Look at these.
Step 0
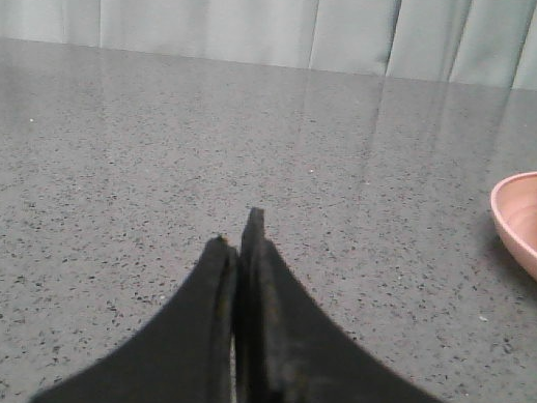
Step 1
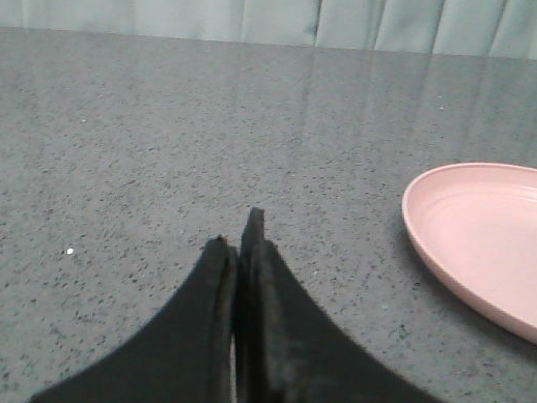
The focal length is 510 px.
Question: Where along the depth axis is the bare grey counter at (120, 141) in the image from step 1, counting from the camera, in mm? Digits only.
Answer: 451

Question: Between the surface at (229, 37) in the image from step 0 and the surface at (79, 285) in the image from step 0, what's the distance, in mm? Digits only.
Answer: 589

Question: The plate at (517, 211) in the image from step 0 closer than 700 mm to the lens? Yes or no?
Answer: Yes

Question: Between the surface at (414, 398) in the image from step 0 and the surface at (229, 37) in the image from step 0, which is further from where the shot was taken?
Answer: surface at (229, 37) in the image from step 0

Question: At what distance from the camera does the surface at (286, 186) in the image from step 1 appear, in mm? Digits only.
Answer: 413

